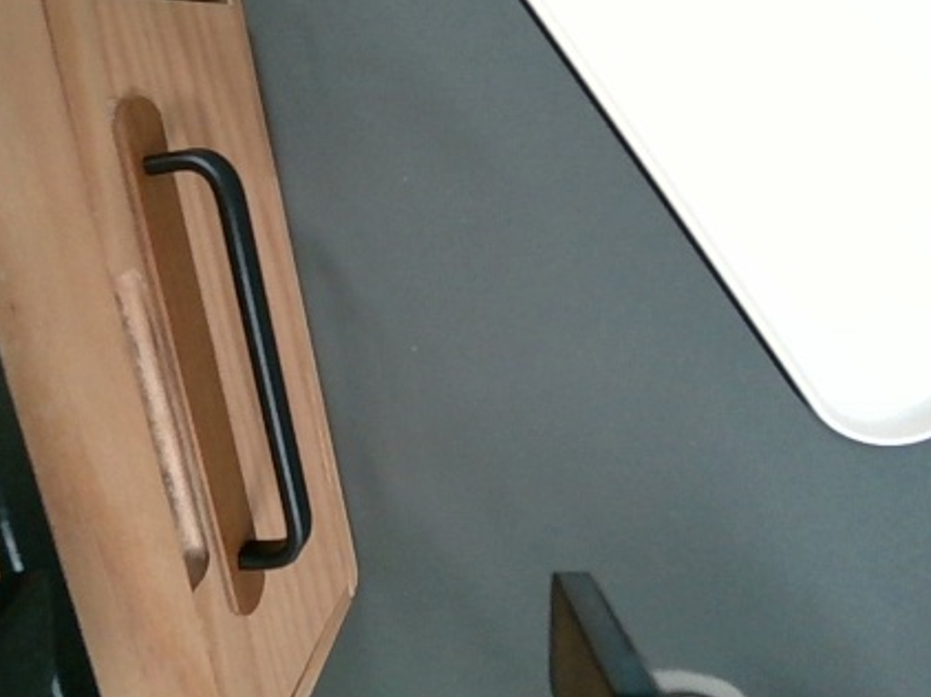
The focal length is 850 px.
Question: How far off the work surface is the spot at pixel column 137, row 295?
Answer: 6.2 inches

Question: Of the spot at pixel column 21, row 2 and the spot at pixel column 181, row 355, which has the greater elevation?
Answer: the spot at pixel column 21, row 2

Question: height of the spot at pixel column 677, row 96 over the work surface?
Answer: 0.0 inches

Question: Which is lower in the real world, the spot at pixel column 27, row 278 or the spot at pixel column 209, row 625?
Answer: the spot at pixel column 209, row 625

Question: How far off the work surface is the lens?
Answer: 16.0 inches

